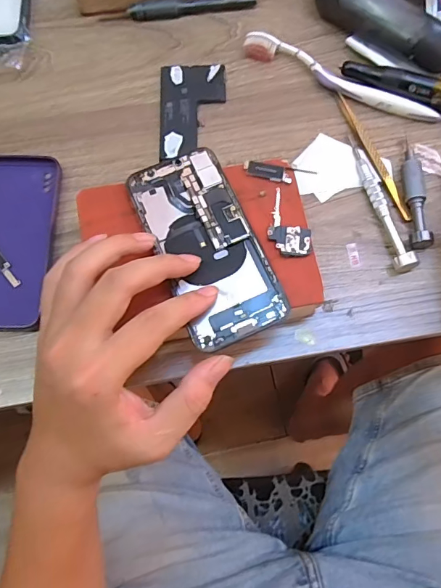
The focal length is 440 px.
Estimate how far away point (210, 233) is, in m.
0.301
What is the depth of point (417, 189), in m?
0.351
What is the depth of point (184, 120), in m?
0.385
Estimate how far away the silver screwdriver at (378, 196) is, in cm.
35.5
